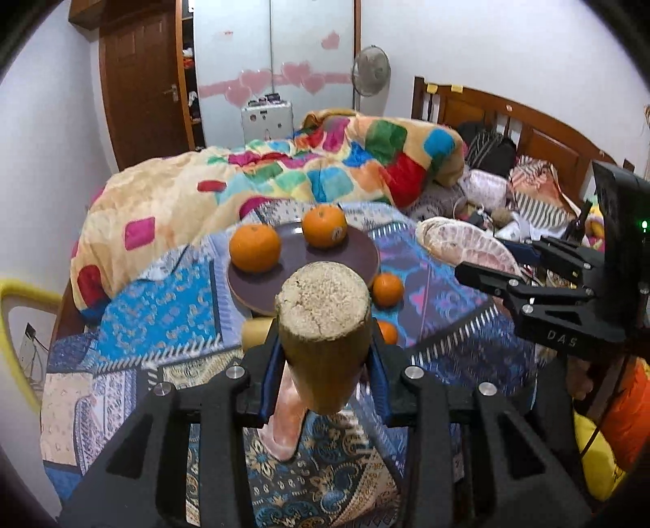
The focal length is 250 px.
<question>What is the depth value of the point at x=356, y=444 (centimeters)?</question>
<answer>Roughly 15.9 cm from the viewpoint.</answer>
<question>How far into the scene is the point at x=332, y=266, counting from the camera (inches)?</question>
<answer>About 3.7 in from the camera.</answer>
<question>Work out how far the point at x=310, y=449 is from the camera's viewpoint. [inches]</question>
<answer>6.2 in, roughly.</answer>
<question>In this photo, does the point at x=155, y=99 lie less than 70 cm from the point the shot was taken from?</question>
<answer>no</answer>
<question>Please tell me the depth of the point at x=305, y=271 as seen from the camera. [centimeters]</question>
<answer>9.4 cm from the camera.</answer>
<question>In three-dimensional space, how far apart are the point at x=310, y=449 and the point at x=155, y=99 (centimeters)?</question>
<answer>About 278.7 cm.</answer>
